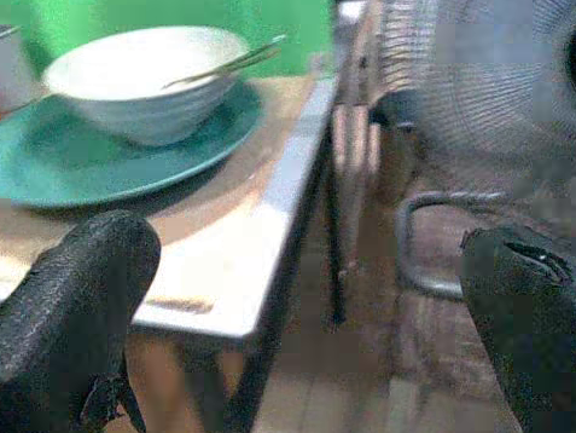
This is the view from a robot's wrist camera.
**Find the distance between the spot at (453, 330) and the camera.**
64.4 cm.

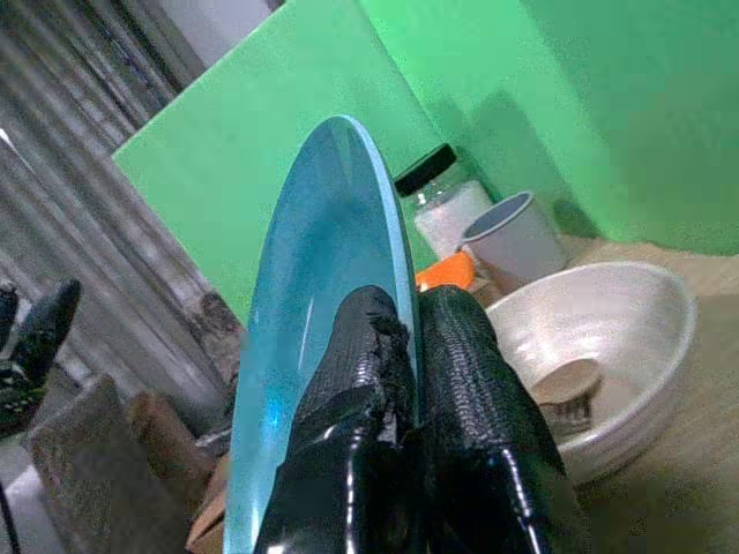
**Find the distance between the pale ceramic bowl at pixel (622, 335) and the camera.**
28.0 cm.

